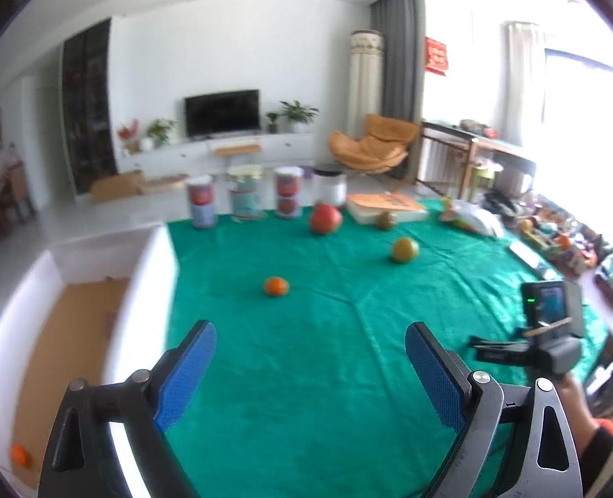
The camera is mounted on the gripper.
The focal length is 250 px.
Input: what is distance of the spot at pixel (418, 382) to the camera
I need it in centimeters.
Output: approx. 26.8 centimeters
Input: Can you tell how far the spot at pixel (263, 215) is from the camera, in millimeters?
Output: approx. 633 millimeters
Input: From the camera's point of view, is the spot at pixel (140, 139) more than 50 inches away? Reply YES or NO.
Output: YES
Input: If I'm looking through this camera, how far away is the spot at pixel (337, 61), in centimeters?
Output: approx. 245.6 centimeters
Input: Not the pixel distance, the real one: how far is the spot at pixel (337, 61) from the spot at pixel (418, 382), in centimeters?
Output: approx. 329.2 centimeters
